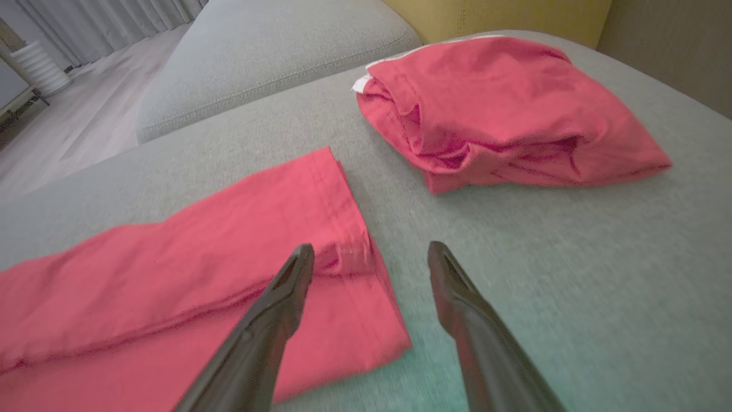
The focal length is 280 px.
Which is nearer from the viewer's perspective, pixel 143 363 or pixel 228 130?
pixel 143 363

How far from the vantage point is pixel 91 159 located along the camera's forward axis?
1242 millimetres

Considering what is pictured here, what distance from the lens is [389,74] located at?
0.191m

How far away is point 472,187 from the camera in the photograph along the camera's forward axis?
0.175 meters

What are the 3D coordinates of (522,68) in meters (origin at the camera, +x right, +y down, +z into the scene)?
(0.110, -0.113, 0.194)

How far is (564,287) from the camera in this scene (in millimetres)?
134

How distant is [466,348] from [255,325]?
54mm

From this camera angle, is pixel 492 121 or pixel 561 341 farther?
pixel 492 121

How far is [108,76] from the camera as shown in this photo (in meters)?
2.156

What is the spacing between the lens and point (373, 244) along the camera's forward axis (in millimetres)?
157

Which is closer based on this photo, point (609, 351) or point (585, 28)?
point (609, 351)

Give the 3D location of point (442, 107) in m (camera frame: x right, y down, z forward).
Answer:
(0.044, -0.069, 0.160)

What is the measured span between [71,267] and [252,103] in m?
0.242

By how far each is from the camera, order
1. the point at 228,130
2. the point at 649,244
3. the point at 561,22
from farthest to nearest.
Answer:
the point at 561,22 → the point at 228,130 → the point at 649,244

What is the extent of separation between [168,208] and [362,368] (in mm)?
194

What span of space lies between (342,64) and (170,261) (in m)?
0.425

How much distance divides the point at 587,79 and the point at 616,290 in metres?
0.147

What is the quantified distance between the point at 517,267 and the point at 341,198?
0.332 feet

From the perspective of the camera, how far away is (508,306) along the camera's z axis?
0.133 metres

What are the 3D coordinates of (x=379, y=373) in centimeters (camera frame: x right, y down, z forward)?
(0.6, 6.5, 12.7)

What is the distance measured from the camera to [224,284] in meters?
0.146

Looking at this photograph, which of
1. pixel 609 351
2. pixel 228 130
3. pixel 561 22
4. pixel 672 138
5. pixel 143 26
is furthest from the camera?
pixel 143 26

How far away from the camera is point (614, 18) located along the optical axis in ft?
1.513
